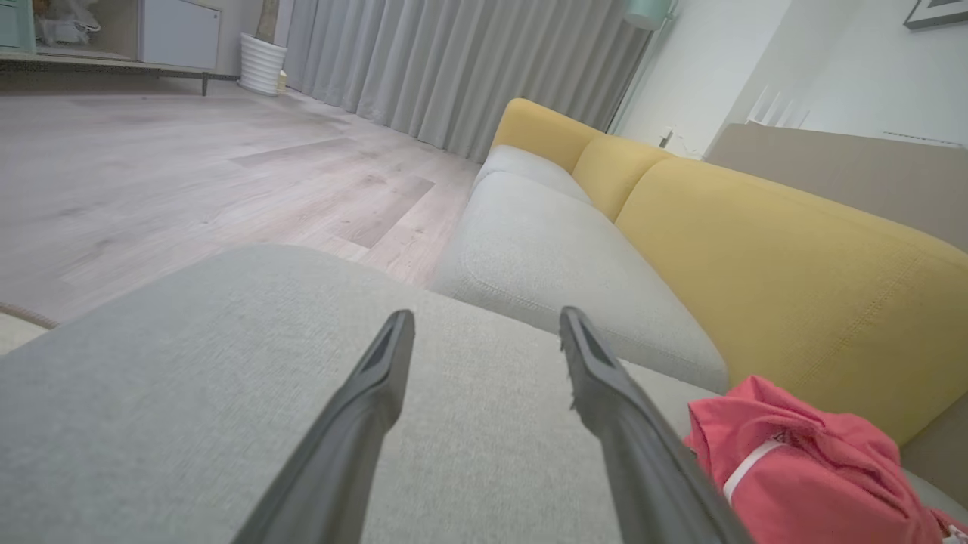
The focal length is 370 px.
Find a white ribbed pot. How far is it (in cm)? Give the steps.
Location: (263, 55)
Edges: (241, 61), (281, 69)
Size in the image = √((281 − 241)² + (69 − 61)²) = 41 px
Actual size ≈ 28.1 cm
Depth = focal length × actual size ÷ size in the image = 370 × 28.1 ÷ 41 = 253.6 cm
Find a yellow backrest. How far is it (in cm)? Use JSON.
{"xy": [821, 289], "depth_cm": 60.1}
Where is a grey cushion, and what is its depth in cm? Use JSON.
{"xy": [539, 258], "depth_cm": 70.5}
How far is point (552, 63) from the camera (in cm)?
324.8
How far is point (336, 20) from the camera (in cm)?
317.4
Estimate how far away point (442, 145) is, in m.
3.579
